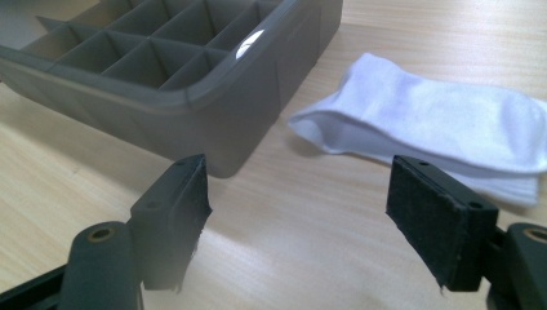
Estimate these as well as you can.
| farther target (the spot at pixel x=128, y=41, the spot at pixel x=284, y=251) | The spot at pixel x=128, y=41 |
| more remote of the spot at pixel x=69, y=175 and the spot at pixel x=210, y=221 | The spot at pixel x=69, y=175 |
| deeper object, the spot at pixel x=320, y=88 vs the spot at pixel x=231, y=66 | The spot at pixel x=320, y=88 |
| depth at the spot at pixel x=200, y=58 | 7.9 inches |
